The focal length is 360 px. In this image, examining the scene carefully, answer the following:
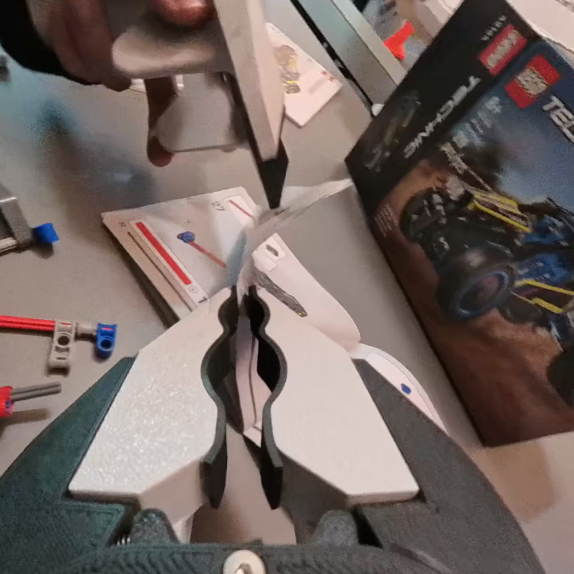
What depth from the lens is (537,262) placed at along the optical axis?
0.22 meters

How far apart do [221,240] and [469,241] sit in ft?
0.52

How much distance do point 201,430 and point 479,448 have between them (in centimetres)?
23.5

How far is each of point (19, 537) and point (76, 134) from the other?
22.4cm

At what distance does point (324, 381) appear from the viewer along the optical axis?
0.09 m

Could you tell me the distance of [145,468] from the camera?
61mm

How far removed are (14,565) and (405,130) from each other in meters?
0.32

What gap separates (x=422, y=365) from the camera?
259 millimetres

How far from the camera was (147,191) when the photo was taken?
8.48 inches

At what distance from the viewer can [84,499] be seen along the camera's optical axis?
0.06m

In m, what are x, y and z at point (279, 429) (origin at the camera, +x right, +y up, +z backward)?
(-0.002, -0.030, -0.073)

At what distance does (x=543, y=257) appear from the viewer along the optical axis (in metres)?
0.22

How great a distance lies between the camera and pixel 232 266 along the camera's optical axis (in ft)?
0.70

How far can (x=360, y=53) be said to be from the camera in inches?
21.27

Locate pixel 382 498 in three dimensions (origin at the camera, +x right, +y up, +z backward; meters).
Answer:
(0.016, -0.037, -0.063)

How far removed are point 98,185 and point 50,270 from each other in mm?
64

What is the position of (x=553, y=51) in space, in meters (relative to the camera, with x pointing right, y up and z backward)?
(0.136, 0.121, -0.222)
